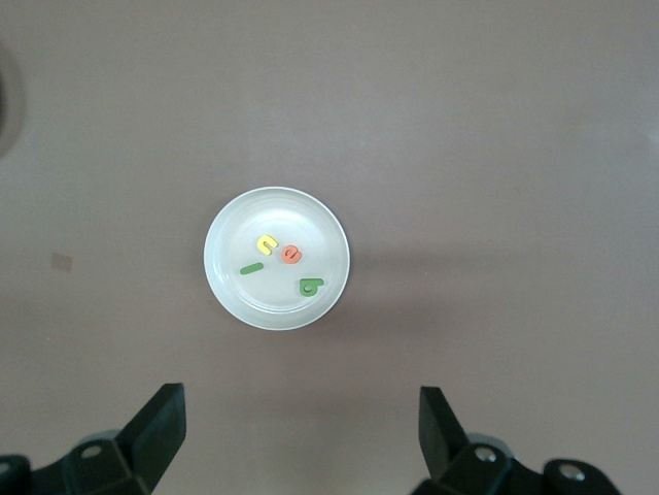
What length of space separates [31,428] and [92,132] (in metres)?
0.465

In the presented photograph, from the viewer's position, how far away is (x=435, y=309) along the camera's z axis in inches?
22.39

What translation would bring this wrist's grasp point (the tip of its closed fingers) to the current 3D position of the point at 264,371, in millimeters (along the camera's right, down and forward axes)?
(-90, 122, 426)

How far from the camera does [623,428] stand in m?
0.583

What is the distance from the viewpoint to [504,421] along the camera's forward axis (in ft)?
1.929

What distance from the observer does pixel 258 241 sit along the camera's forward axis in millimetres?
557

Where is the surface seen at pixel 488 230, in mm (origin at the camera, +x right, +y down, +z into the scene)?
(217, -26, 551)

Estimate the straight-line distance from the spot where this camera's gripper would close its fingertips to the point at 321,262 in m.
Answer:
0.398

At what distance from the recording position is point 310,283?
1.841 ft

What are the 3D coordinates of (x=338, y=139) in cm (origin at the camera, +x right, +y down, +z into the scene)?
(0.8, -14.8, 53.9)

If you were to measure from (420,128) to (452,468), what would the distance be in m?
0.493

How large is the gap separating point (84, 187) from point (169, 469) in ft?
1.467

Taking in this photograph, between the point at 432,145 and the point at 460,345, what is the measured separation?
0.939ft

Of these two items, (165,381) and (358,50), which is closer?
(358,50)

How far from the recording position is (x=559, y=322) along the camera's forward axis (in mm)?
566

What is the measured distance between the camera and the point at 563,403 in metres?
0.581

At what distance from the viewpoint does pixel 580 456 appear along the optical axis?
588 millimetres

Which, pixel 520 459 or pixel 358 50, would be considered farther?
pixel 520 459

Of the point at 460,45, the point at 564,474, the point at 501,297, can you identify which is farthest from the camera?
the point at 501,297

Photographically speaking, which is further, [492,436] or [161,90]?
[492,436]

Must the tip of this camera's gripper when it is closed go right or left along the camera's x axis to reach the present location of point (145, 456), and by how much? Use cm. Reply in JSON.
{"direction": "left", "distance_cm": 4.4}

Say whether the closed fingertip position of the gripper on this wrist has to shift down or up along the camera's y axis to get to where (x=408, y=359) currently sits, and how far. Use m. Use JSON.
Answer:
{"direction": "down", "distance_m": 0.101}

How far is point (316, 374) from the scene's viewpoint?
58.8 cm

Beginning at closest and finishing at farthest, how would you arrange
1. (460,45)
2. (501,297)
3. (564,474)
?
(564,474) → (460,45) → (501,297)

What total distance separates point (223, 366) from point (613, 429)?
0.583 metres

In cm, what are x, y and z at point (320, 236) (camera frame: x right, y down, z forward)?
(-1.6, -1.7, 55.5)

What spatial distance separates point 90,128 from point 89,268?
19.8 cm
